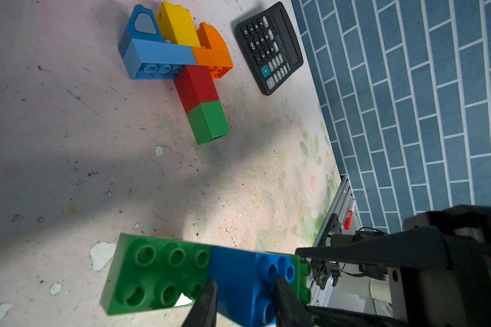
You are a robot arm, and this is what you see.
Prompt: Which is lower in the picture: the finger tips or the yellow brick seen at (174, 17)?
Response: the finger tips

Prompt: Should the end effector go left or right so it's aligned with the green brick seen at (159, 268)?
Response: left

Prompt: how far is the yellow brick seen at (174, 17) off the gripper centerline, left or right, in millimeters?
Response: left 74 millimeters

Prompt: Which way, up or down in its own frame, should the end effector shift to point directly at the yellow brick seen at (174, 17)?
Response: up

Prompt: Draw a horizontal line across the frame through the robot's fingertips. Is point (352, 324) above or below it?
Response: below

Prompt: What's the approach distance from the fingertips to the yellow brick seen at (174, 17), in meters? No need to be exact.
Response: 0.18 meters

